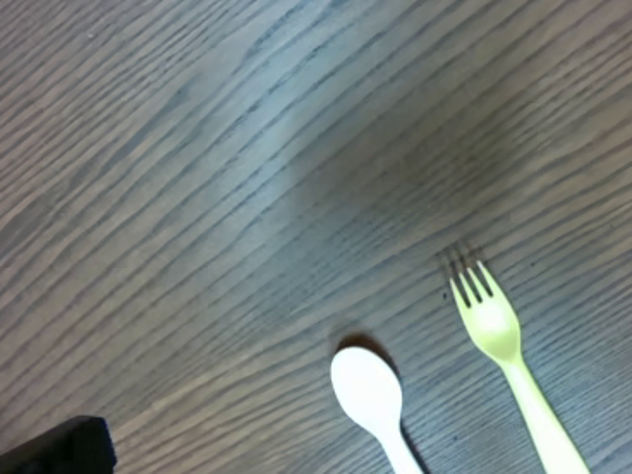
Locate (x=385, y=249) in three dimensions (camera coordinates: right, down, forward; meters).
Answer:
(0.035, 0.006, 0.276)

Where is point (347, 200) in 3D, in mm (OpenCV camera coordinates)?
(16, -18, 271)

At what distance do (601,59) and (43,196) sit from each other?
27.3 centimetres

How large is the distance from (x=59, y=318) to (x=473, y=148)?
22.8 cm

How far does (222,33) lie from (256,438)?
211 millimetres

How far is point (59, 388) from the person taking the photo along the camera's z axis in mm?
313

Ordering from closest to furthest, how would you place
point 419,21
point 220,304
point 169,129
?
point 419,21 < point 169,129 < point 220,304

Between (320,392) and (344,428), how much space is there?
26mm

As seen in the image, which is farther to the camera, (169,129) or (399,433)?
(399,433)

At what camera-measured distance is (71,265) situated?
0.294 m

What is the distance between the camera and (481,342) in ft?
0.911

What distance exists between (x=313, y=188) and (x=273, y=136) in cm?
3.0

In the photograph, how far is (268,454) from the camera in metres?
0.312

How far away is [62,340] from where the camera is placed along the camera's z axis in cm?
30.6

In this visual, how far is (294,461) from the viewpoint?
0.312 metres

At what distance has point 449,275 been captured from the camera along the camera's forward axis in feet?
0.905

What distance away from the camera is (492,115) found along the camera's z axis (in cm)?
25.4

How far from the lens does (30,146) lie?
27.9 centimetres

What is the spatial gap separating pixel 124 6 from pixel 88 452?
220 mm

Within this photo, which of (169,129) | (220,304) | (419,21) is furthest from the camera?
(220,304)

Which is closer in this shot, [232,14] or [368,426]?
[232,14]

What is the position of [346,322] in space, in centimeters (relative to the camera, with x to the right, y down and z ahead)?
(1.6, 4.4, 28.8)

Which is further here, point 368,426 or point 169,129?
point 368,426
